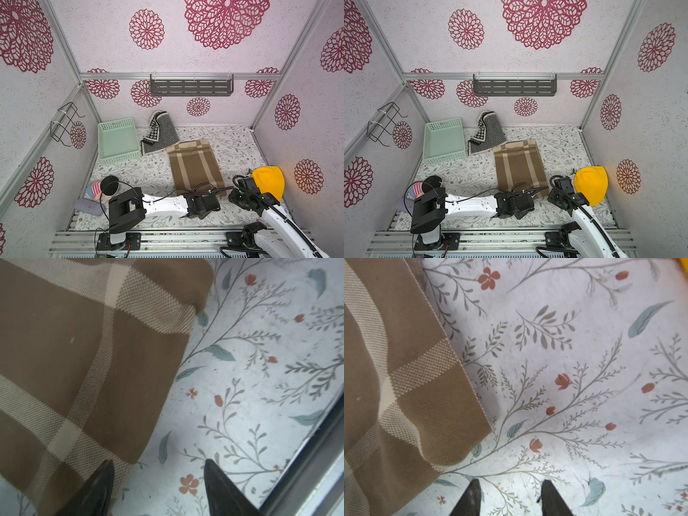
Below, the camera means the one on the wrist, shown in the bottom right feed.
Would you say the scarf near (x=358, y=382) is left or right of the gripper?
With the gripper as reference, the scarf near (x=358, y=382) sits to the left.
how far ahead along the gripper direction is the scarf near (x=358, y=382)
Projected onto the approach axis, the distance from the fingertips to the scarf near (x=358, y=382) comes to 8.3 cm.
